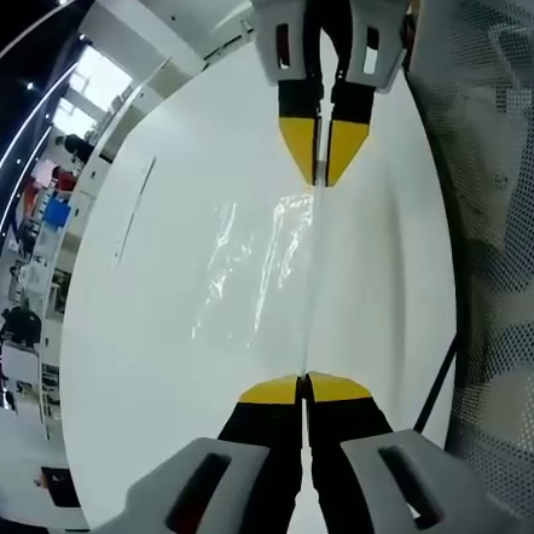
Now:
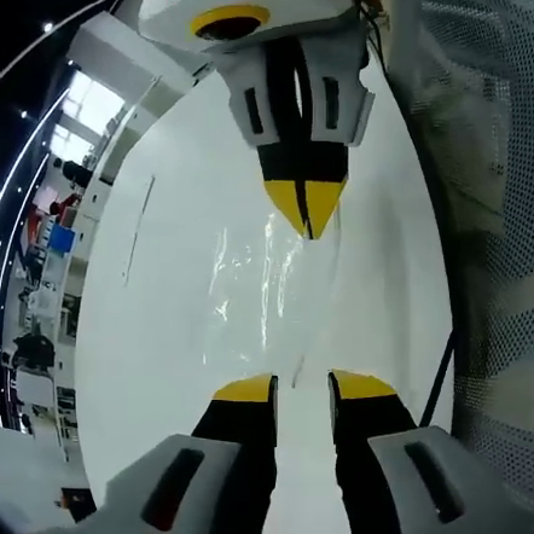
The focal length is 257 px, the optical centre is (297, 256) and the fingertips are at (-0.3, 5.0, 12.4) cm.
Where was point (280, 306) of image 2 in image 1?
[281, 286]
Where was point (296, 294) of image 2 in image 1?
[299, 276]
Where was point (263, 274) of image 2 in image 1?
[266, 260]
